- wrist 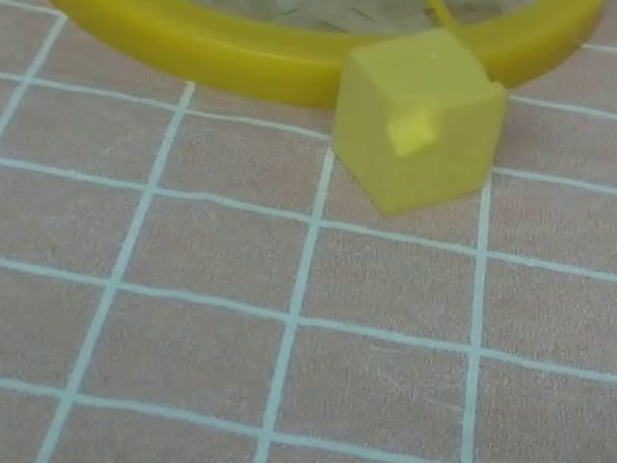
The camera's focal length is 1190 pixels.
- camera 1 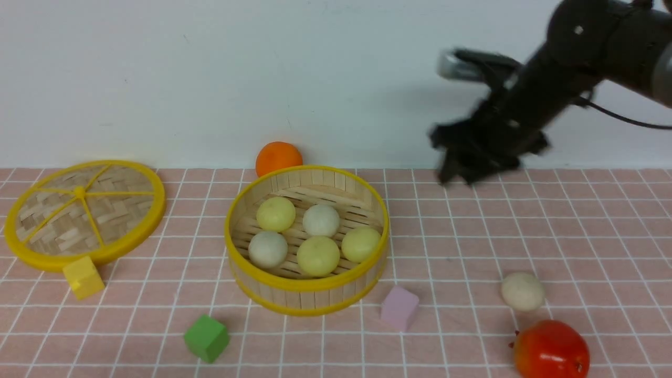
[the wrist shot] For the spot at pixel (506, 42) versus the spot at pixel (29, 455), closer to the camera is the spot at pixel (29, 455).
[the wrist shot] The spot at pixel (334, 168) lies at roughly 0.390m from the camera.
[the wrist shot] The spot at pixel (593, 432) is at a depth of 0.320m.
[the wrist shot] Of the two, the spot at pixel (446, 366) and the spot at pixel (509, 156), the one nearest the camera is the spot at pixel (446, 366).
